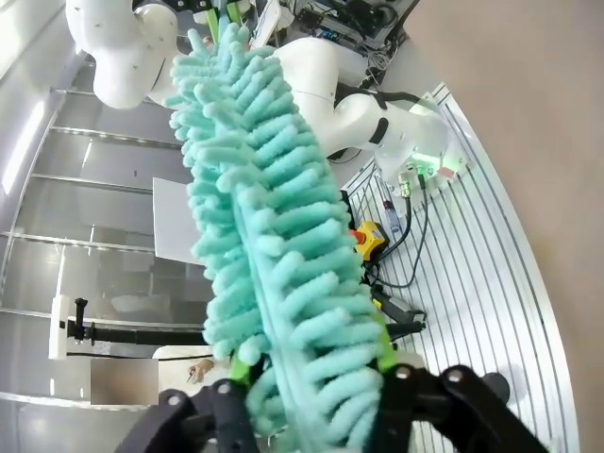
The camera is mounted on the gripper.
Camera distance of the ribbed white floor @ column 491, row 284, in mm? 593 millimeters.
I need the actual distance from the ribbed white floor @ column 491, row 284 to the point at column 506, row 230, not the on-screen one. Give it in mm. 110 millimeters.
How much farther from the camera is the point at column 17, row 230 than the point at column 271, row 13, in mm? 300 millimeters.
Is the distance from the camera to the point at column 506, row 230 smaller than the distance from the camera to the point at column 539, row 70? No.
Give me the depth of the point at column 541, row 140. Give it in mm. 387 millimeters.
Compare the depth of the point at column 125, row 363 and the point at column 390, row 114; which is closer to the camera? The point at column 390, row 114.
